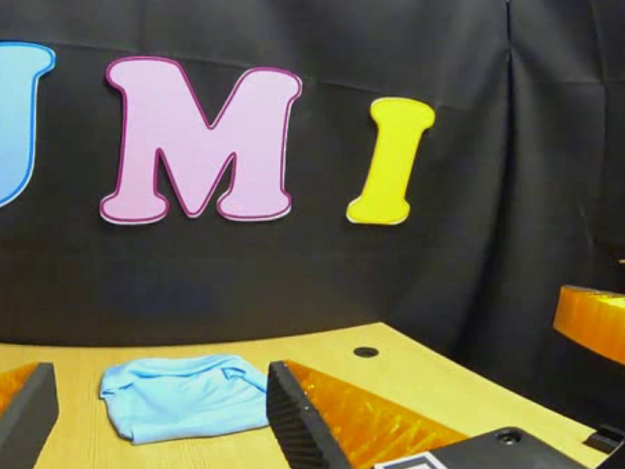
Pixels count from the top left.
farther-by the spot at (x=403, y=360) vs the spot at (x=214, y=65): 7.4 inches.
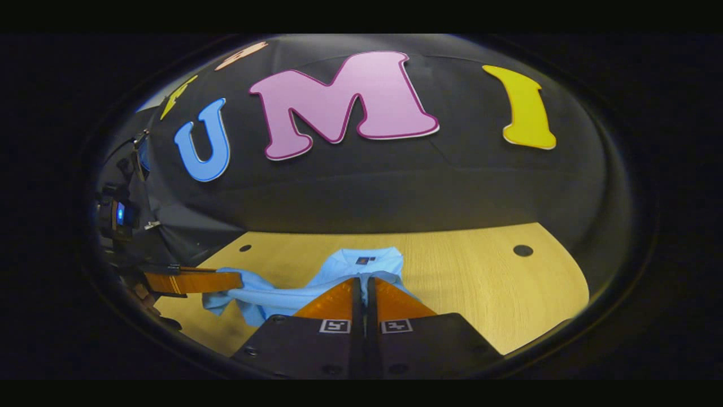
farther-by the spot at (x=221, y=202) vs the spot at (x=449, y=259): 5.3 inches.
